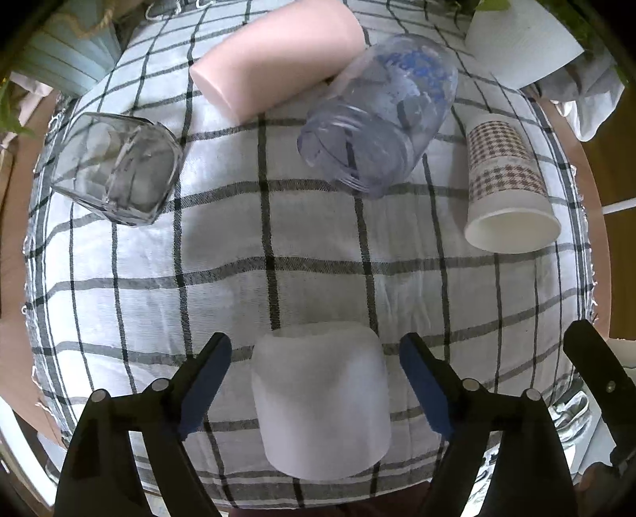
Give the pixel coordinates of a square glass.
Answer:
(115, 167)

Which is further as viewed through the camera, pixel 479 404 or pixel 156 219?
pixel 156 219

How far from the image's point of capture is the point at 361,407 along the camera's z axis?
0.289ft

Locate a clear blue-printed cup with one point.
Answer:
(382, 111)

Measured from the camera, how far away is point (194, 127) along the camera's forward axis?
14.6 centimetres

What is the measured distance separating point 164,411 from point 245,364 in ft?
0.277

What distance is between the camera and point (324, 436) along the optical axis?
0.082 meters

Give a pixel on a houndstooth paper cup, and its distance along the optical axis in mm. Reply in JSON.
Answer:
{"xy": [507, 191], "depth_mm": 103}

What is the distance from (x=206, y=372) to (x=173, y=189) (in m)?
0.126

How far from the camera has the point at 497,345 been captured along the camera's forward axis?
0.154 metres

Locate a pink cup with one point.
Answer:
(274, 56)

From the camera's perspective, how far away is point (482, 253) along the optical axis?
0.514 ft

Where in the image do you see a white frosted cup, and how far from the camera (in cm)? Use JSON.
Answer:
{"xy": [320, 402], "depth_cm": 8.6}

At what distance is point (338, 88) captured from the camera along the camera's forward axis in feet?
0.324

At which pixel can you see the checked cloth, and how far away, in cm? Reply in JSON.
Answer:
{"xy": [239, 278], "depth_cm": 14.3}

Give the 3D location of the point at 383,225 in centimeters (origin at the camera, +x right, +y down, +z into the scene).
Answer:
(4.4, -2.9, 15.1)

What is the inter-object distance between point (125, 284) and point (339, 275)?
15.2cm

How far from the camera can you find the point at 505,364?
0.506 ft

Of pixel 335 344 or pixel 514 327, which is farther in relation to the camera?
pixel 514 327

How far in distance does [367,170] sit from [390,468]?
215 millimetres

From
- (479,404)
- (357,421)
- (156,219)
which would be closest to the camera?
(479,404)

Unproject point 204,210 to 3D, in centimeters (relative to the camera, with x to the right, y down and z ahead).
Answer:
(-7.1, -3.9, 14.4)

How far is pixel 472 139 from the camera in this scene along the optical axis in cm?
13.6
